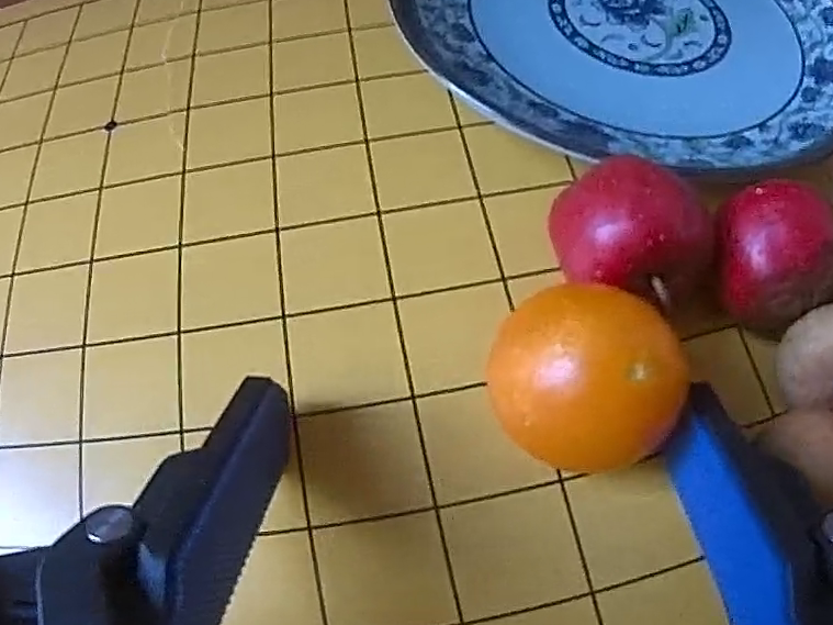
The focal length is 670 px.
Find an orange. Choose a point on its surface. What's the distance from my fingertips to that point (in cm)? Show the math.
Where the fingertips would meet: pixel (469, 390), depth ≈ 13.1 cm
Orange: pixel (585, 378), depth ≈ 9.7 cm
Ahead = object depth - fingertip depth = 9.7 - 13.1 = -3.4 cm
Right of the fingertips ≈ 1.7 cm
Down from the fingertips ≈ -1.1 cm
Straight-line distance = √(ahead² + right² + down²) = √((-3.4)² + 1.7² + (-1.1)²) = 4.0 cm
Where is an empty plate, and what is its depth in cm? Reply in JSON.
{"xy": [828, 112], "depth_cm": 16.5}
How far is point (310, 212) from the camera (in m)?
0.153
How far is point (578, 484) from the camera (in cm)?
11.8
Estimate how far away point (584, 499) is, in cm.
11.7
